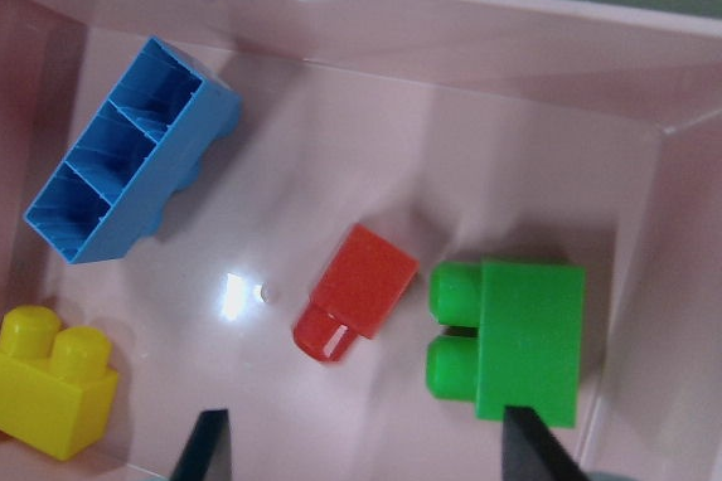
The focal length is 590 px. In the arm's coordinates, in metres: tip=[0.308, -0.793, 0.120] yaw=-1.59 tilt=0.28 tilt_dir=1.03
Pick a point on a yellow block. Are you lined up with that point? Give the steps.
Yellow block: at (43, 385)
Going straight down, the gripper lands at: (409, 351)
Error right in the image: about -0.171 m
Error up in the image: about -0.015 m
Image right, in the arm's axes = (cos(yaw), sin(yaw)) = (cos(-1.59), sin(-1.59)) = (-0.019, -1.000)
Image up, in the arm's axes = (-sin(yaw), cos(yaw)) = (1.000, -0.019)
Move = error right * image right + error up * image up = -0.171 * (-0.019, -1.000) + (-0.015) * (1.000, -0.019) = (-0.012, 0.171) m
Goal = tip + move = (0.308, -0.793) + (-0.012, 0.171) = (0.296, -0.622) m
Length of the move = sqrt((-0.012)^2 + 0.171^2) = 0.171 m
Lined up (within 0.02 m)? 0.171 >= 0.02, so no
